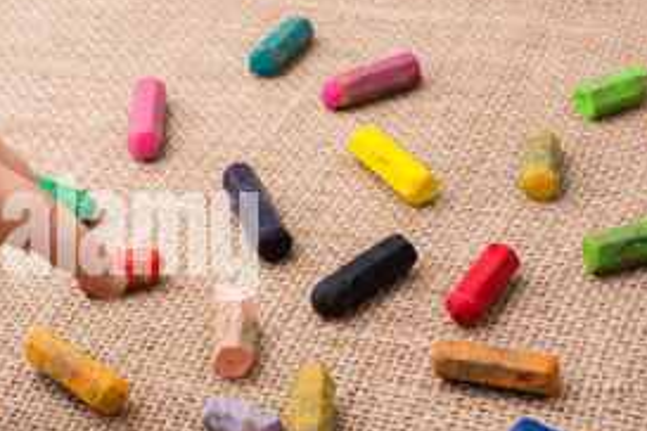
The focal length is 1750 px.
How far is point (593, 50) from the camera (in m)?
0.566
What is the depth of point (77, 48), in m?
0.600
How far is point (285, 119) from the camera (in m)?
0.556
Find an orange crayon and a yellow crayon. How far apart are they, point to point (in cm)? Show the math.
Orange crayon: at (496, 368), depth: about 45.0 cm
Yellow crayon: at (309, 422), depth: about 44.1 cm
Offset across the image: about 5.1 cm
Depth offset = 45.0 - 44.1 = 0.9 cm
Total distance = sqrt(offset across the image^2 + depth offset^2) = sqrt(5.1^2 + 0.9^2) = 5.2 cm
